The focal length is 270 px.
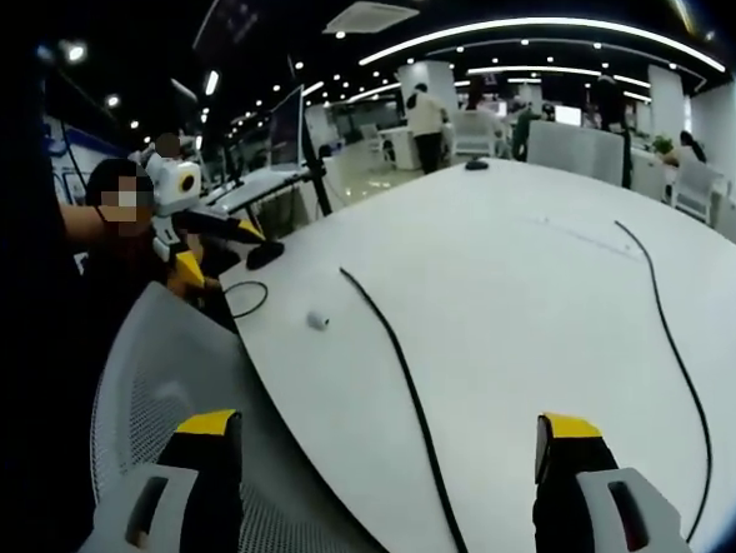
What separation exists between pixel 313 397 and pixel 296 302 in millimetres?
192

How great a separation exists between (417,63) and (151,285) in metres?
6.270

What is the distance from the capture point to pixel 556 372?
211 millimetres

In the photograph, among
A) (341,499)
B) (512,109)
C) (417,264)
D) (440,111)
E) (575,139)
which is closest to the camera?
(341,499)

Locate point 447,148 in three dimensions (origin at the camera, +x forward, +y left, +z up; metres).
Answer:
(3.286, -1.100, 1.814)

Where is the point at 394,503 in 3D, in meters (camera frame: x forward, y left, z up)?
(0.154, -0.019, -0.182)

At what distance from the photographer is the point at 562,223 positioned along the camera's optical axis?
0.463 meters

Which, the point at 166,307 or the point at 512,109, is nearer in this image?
the point at 166,307

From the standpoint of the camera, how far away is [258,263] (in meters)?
0.567

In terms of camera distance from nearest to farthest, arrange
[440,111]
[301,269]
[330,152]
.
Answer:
[301,269]
[440,111]
[330,152]

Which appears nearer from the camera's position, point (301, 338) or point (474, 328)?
point (474, 328)

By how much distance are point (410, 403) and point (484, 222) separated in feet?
1.416

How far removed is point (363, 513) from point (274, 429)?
0.453 feet

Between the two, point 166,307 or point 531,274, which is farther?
point 531,274

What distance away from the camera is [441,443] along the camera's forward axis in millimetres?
191

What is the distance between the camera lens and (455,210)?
0.604 meters

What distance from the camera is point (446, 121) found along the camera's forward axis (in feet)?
10.037

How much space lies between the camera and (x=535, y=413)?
0.185 metres

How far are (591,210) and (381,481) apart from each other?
745 millimetres

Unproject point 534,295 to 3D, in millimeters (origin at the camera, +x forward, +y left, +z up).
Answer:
(312, -228, -24)

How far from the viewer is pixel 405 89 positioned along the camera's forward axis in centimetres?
476.5

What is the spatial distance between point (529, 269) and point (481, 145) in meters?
2.898

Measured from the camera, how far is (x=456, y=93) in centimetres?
471.7
